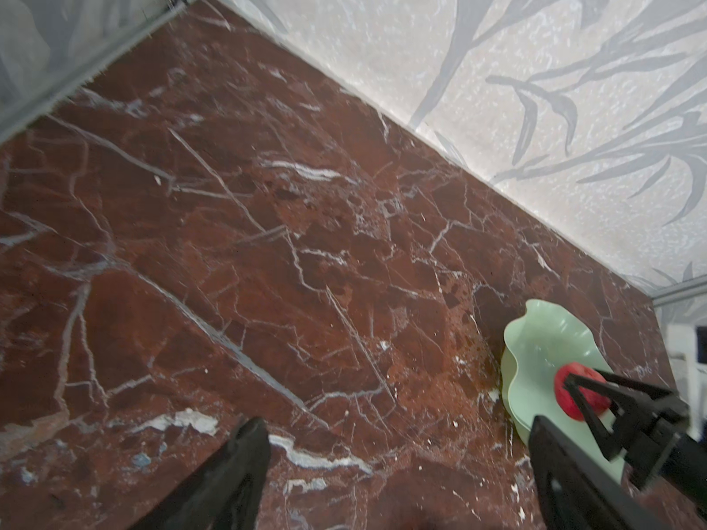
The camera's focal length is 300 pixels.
Question: Cutting the print down the middle and keeping only the left piece, would you still have most of the red fruit @ (598,403)?
Answer: no

Question: If I rotate the picture 270 degrees clockwise, is the gripper below or above the red fruit @ (598,403)?
Answer: below

